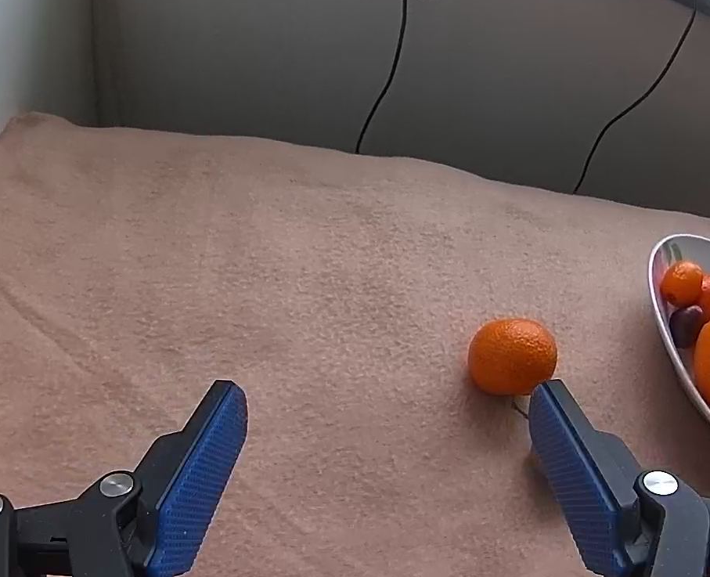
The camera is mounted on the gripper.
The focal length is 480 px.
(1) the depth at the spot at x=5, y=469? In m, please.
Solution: 0.132 meters
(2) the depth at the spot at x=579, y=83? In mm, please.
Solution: 397 millimeters
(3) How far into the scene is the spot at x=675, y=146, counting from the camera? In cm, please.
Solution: 45.6 centimeters
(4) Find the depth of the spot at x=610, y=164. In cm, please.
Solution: 47.1 centimeters
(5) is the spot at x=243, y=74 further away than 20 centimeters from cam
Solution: yes
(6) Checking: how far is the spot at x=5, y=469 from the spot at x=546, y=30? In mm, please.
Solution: 475 millimeters
